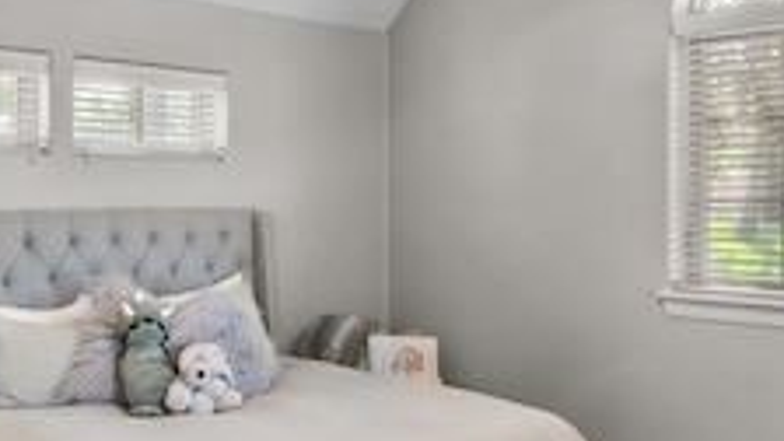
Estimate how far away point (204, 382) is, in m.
3.160
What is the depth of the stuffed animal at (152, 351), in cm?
318.6
